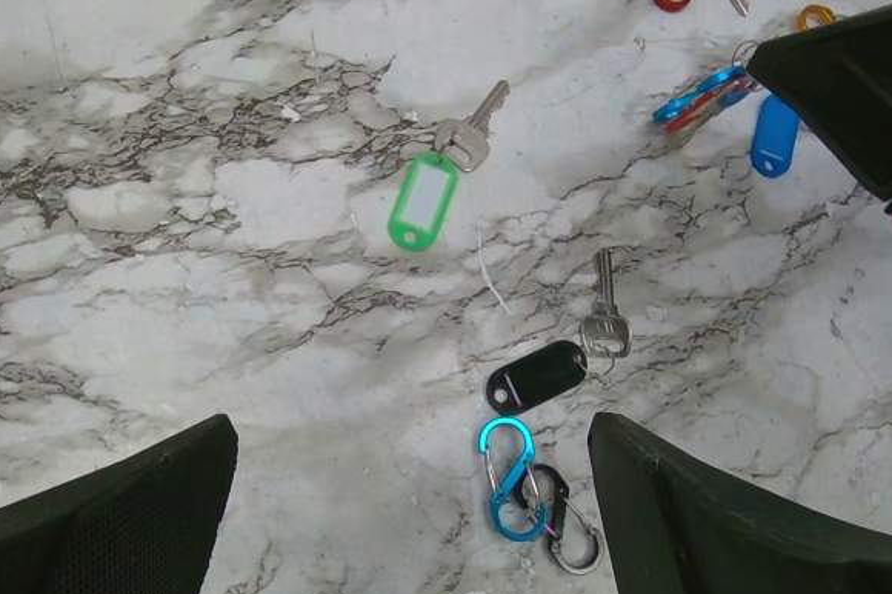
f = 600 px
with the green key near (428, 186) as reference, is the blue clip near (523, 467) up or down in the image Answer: down
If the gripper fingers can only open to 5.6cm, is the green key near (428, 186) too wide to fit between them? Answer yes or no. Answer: no
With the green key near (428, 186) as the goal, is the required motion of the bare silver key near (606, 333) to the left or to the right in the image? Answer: left
